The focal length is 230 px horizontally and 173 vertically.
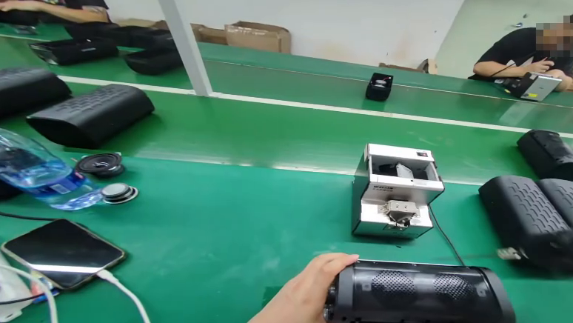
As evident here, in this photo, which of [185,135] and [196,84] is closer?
[185,135]

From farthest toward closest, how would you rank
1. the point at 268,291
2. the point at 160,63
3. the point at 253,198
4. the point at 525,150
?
the point at 160,63
the point at 525,150
the point at 253,198
the point at 268,291

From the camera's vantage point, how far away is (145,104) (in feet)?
2.522

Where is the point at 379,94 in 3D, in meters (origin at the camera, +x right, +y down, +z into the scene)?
(0.379, -0.358, 0.906)

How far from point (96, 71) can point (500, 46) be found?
6.967ft

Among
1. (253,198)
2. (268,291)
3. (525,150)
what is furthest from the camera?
(525,150)

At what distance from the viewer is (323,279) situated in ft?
0.877

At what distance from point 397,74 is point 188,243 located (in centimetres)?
163.7

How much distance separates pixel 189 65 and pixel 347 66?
2.932ft

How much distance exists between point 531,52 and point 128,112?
199.5 centimetres

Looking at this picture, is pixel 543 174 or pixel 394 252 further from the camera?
pixel 543 174

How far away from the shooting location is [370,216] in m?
0.356

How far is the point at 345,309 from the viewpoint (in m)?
0.238

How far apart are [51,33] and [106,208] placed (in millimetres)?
1731

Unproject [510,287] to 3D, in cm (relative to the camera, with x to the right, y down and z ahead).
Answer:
(38.0, 28.8, 29.5)

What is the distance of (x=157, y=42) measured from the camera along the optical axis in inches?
49.49

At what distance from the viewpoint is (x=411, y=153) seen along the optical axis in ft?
1.302

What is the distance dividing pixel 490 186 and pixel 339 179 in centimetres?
35.7

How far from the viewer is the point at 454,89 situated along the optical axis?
134.1 cm

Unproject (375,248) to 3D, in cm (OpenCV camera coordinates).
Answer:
(15.9, 20.9, 37.8)

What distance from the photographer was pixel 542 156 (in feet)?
1.726

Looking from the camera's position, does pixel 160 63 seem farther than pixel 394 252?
Yes

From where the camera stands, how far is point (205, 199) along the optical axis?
1.637ft
